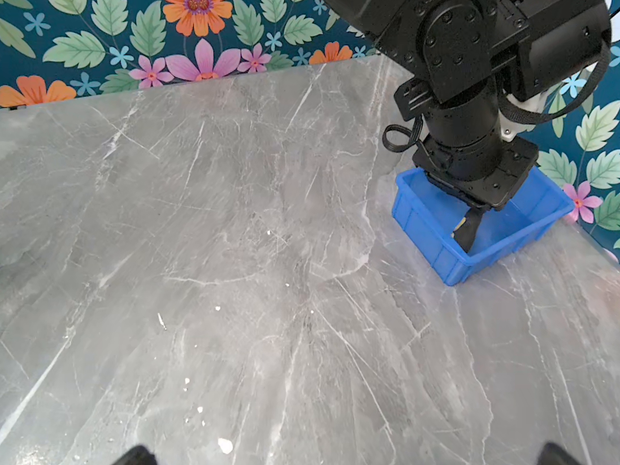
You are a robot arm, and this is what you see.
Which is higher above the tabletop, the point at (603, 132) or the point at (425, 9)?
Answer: point at (425, 9)
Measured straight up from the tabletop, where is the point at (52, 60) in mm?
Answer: 39
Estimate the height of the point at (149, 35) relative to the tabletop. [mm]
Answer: 61
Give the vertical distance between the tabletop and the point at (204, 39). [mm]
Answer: 48
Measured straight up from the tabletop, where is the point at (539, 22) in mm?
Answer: 269
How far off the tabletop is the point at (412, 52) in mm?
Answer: 254
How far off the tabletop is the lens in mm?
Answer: 349
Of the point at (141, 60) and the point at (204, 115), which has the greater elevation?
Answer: point at (141, 60)
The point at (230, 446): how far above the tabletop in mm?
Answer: 0
